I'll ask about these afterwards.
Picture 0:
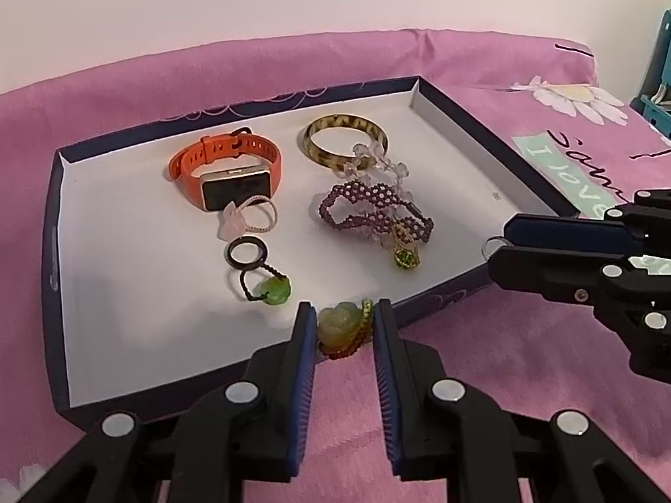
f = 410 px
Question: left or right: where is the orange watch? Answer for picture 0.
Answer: left

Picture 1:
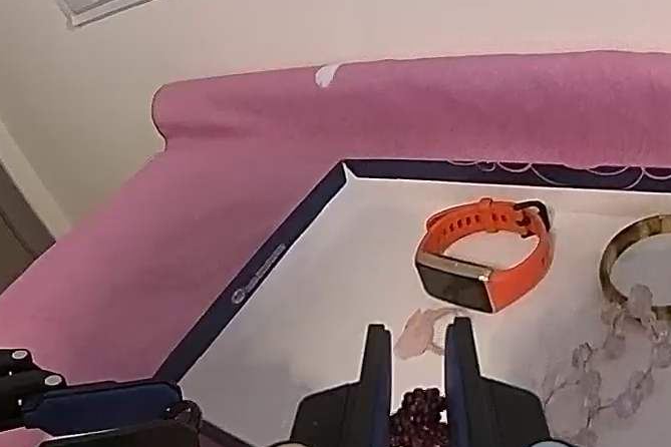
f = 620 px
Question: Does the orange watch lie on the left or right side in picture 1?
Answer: right

